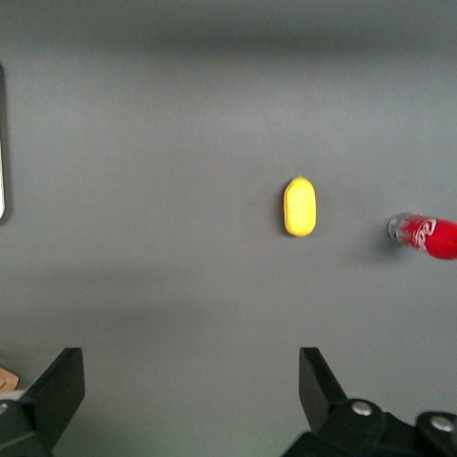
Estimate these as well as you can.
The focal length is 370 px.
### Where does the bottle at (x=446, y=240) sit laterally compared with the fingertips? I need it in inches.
Maybe 11.7in to the right.

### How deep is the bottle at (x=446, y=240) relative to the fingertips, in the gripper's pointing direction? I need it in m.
The bottle at (x=446, y=240): 0.295m.

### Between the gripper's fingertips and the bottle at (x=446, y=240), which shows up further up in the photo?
In the photo, the bottle at (x=446, y=240) appears further up.

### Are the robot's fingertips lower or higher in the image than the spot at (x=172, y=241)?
In the image, the robot's fingertips appear lower than the spot at (x=172, y=241).

